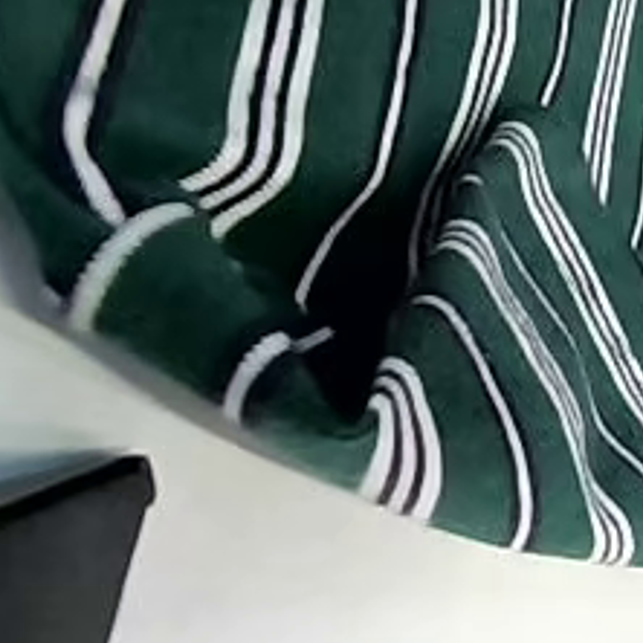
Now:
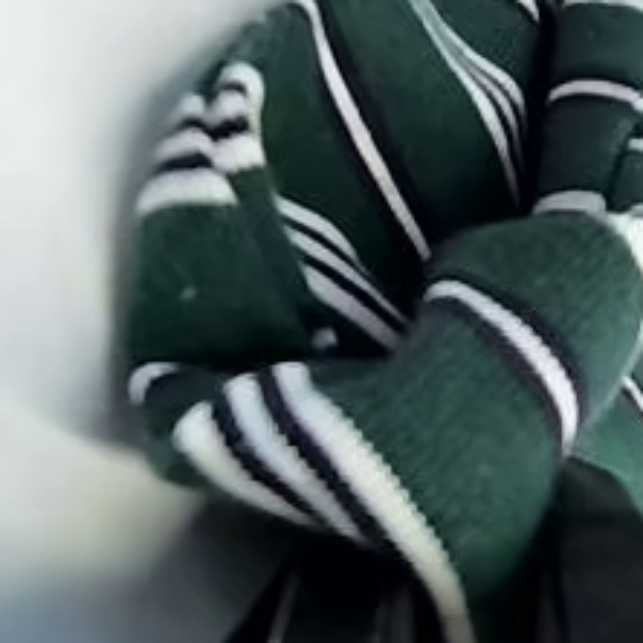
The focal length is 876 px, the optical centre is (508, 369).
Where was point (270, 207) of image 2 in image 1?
moved
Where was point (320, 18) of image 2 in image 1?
moved
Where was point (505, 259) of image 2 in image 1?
moved
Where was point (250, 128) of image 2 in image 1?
moved
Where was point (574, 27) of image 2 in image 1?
moved
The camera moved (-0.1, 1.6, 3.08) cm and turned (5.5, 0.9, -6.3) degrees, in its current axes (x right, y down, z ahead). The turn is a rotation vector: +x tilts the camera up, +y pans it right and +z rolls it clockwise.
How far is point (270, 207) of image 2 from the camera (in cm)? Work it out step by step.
In image 1: it moved, so can't triangulate
Depth by eye ≈ 8.2 cm
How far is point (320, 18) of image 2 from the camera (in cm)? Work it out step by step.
In image 1: it moved, so can't triangulate
Depth by eye ≈ 9.2 cm
